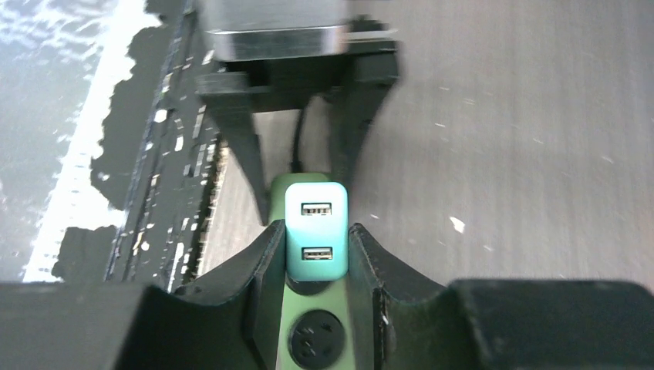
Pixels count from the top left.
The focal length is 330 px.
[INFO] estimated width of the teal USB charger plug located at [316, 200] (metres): 0.024
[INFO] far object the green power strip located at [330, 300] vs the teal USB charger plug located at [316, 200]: green power strip
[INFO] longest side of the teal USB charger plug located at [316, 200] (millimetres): 39
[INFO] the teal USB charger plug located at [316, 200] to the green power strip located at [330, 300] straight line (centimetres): 10.6
